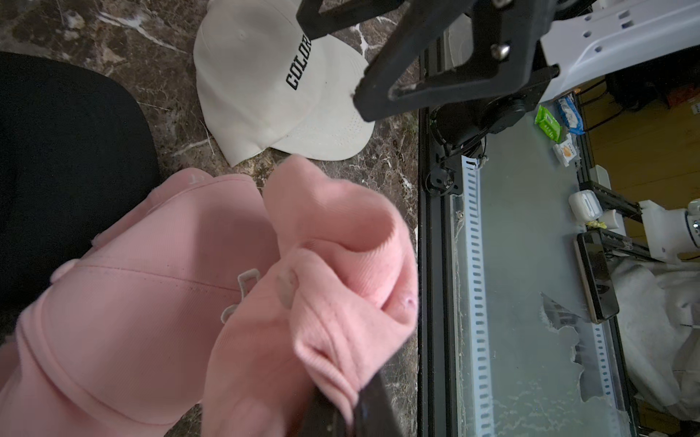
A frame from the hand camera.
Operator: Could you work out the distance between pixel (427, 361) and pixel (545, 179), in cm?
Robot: 47.1
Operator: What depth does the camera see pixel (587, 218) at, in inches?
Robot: 21.3
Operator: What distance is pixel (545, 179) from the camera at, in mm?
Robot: 534
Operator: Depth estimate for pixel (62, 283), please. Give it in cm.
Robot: 12.5
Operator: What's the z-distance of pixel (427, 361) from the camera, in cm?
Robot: 31.2
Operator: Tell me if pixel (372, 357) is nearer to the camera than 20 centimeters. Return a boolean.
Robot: True
